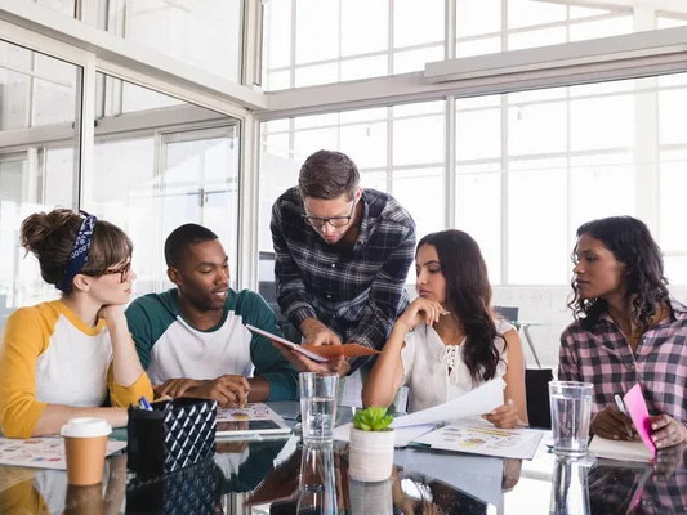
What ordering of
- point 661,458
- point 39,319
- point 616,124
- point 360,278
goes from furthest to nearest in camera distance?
point 616,124 > point 360,278 > point 39,319 > point 661,458

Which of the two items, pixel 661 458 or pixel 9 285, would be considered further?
pixel 9 285

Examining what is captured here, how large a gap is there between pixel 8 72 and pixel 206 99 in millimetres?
1183

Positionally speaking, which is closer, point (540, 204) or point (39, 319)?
point (39, 319)

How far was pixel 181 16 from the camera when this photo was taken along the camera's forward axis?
358 centimetres

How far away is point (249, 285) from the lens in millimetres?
4092

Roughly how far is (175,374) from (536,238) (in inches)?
100

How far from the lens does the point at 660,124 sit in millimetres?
3372

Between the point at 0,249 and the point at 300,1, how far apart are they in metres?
2.26

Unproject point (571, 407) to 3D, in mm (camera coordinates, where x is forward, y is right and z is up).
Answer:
(1217, 414, -273)

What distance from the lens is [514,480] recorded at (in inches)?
43.4

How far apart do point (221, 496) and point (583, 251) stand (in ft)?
4.93

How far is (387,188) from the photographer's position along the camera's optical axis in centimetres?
389

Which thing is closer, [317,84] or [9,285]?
[9,285]

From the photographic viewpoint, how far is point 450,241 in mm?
2157

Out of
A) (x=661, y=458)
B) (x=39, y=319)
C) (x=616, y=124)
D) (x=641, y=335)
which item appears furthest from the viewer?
(x=616, y=124)

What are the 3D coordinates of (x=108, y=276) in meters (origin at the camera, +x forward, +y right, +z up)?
(1.74, -0.60, -0.05)

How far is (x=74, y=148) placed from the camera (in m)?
3.04

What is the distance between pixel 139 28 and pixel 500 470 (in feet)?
9.49

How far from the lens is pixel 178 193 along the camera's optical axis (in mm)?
3643

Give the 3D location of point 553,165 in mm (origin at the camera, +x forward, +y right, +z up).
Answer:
(4028, 1262, 554)

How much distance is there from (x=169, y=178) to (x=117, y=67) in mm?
615

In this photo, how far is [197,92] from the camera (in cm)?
372
